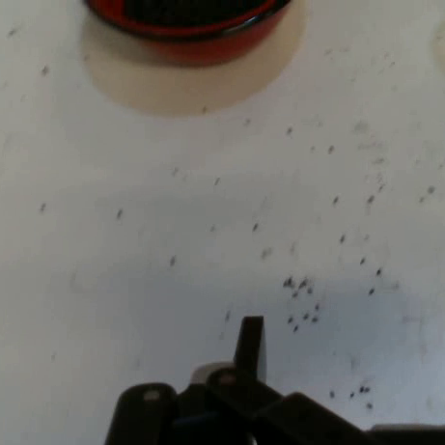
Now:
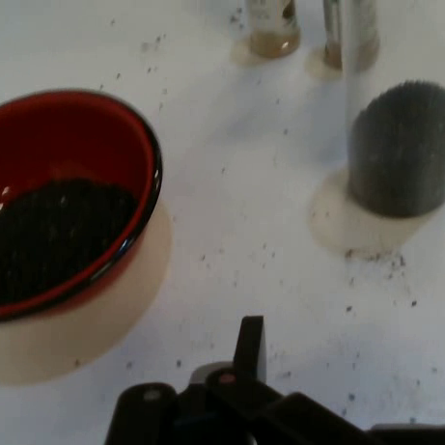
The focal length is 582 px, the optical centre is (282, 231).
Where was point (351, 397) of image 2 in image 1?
[432, 190]
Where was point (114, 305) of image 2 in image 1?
[243, 73]
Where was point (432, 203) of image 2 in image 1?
out of view
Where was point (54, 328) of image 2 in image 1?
[189, 79]
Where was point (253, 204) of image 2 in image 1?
[384, 17]
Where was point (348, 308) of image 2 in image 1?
out of view
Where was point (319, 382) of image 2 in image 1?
[407, 173]
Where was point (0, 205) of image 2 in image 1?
out of view
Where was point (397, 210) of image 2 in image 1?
out of view
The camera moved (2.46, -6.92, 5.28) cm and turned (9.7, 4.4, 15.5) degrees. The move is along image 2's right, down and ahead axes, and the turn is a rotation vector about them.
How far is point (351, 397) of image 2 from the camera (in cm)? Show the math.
In image 1: (432, 190)
Lens distortion: small
With the camera's turn undone = (432, 190) rotated by (-9.7, -4.4, -15.5) degrees = (382, 255)
Shift in y = 255 - 397 = -142 px
Pixels from centre = 255 - 231 = 24 px
Depth = (focal length · move down - pixels from centre · move ahead) / shift = (582 · (-6.92) - 24 · 5.28) / (-142) = (-4027.44 - 126.72) / (-142) = -4154.16 / (-142) = 29.3 cm
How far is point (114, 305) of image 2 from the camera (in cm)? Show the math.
In image 1: (243, 73)
Lens distortion: small
With the camera's turn undone = (243, 73) rotated by (-9.7, -4.4, -15.5) degrees = (173, 195)
Shift in y = 195 - 305 = -110 px
Pixels from centre = 195 - 231 = -36 px
Depth = (focal length · move down - pixels from centre · move ahead) / shift = (582 · (-6.92) - (-36) · 5.28) / (-110) = (-4027.44 - (-190.08)) / (-110) = -3837.36 / (-110) = 34.9 cm
